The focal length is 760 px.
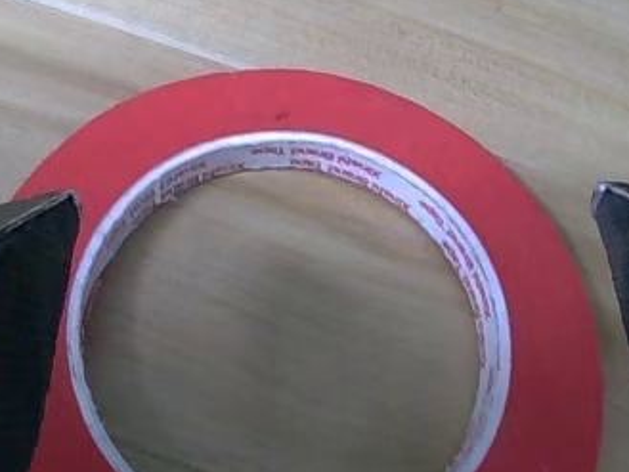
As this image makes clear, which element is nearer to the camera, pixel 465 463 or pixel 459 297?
pixel 465 463

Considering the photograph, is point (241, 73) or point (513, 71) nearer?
point (241, 73)

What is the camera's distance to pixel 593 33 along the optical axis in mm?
196

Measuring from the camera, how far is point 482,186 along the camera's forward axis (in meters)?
0.15

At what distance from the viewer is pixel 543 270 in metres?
0.14

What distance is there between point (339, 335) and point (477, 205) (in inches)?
1.43

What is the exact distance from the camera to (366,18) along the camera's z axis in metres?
0.19

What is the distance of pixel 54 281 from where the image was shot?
3.61 inches

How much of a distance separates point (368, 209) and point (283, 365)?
0.04m

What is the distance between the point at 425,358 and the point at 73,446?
0.06m

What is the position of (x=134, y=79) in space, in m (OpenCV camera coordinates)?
(-0.041, -0.035, 0.166)

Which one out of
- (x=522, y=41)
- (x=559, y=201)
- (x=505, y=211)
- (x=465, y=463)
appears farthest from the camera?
(x=522, y=41)

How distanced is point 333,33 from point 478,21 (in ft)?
0.13

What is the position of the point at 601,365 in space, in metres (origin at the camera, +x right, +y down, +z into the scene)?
(0.050, 0.022, 0.136)

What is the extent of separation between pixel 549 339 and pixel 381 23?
0.09 m

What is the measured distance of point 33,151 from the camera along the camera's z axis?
0.15m

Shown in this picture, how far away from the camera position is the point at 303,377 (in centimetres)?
13.8

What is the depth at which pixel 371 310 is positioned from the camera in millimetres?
146

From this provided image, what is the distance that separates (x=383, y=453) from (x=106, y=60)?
0.337 ft

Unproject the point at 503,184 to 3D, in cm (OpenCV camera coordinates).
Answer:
(3.7, -1.0, 15.1)

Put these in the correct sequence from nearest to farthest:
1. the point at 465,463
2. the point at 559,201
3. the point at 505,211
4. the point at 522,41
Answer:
the point at 465,463 < the point at 505,211 < the point at 559,201 < the point at 522,41

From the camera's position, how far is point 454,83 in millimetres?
180

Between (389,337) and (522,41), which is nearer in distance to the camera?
(389,337)
